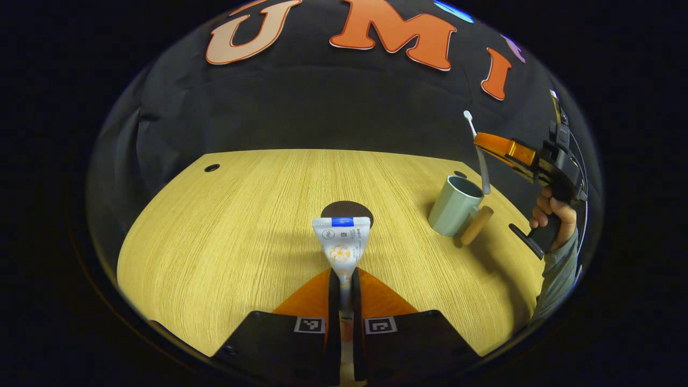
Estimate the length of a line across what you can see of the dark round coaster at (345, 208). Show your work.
Actual size ≈ 9.1 cm
Opposite edges: (326, 206), (373, 217)
Size in the image = √((373 - 326)² + (217 - 206)²) = 48 px
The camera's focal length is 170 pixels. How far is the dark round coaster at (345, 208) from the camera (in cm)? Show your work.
Depth = focal length × actual size / size in the image = 170 × 9.1 / 48 = 32.2 cm
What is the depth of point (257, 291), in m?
0.167
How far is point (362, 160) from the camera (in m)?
0.540
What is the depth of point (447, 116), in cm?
49.5
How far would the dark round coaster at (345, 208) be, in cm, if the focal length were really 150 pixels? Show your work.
Depth = focal length × actual size / size in the image = 150 × 9.1 / 48 = 28.4 cm
